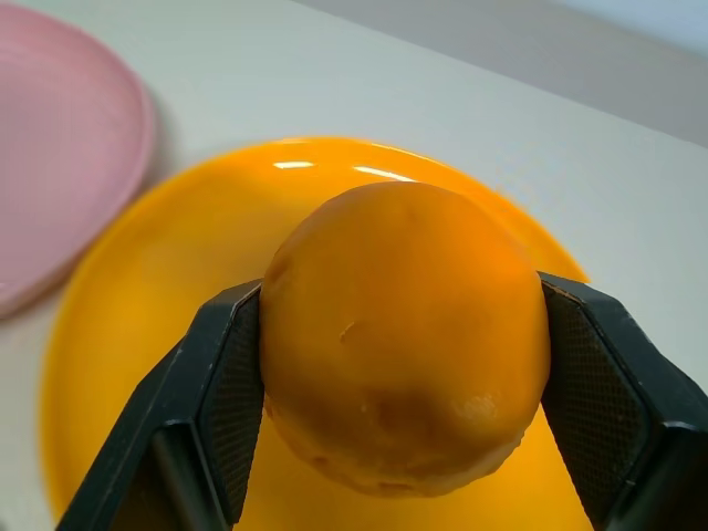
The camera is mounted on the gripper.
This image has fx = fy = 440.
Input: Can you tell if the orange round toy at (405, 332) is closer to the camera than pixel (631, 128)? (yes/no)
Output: yes
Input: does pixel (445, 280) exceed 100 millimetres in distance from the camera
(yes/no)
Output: no
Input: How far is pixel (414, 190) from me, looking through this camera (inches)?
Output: 3.5 inches
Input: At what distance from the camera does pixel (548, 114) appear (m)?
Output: 0.312 metres
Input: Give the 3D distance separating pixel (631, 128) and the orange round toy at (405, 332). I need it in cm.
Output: 34.4 centimetres
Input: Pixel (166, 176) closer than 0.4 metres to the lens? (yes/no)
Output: yes
